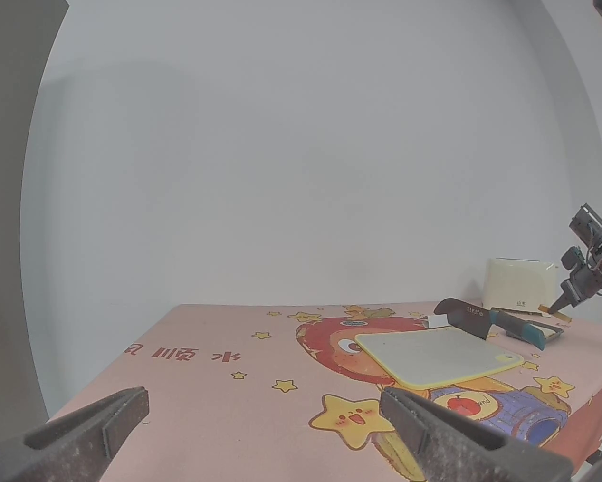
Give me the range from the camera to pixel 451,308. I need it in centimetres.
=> I'd say 52.3 cm.
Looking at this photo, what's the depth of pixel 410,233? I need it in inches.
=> The camera is 31.5 in from pixel 410,233.
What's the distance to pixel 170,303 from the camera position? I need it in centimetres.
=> The camera is 61.9 cm from pixel 170,303.
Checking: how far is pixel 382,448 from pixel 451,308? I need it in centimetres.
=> They're about 44.5 cm apart.
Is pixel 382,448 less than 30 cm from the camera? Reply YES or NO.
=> YES
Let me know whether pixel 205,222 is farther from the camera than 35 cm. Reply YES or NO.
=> YES
